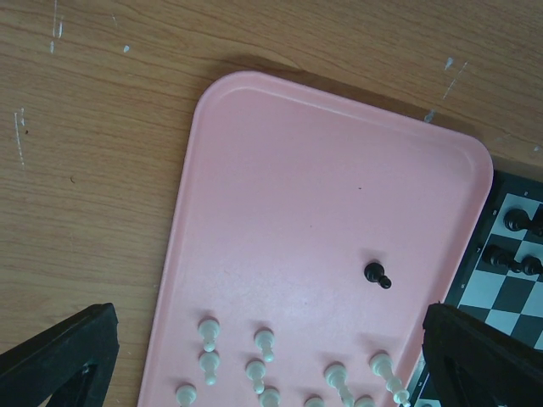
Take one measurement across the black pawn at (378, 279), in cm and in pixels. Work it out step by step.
Real span ≈ 2.1 cm
Edge pixels: (370, 264), (383, 288)
Apparent span = √((383 - 370)² + (288 - 264)²) = 27 px
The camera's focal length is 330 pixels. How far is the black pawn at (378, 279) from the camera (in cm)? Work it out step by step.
Depth = focal length × real span / apparent span = 330 × 2.1 / 27 = 25.7 cm
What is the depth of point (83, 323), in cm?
7.9
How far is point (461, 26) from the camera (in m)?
0.224
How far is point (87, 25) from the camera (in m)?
0.188
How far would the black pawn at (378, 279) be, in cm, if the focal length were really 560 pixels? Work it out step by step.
Depth = focal length × real span / apparent span = 560 × 2.1 / 27 = 43.6 cm
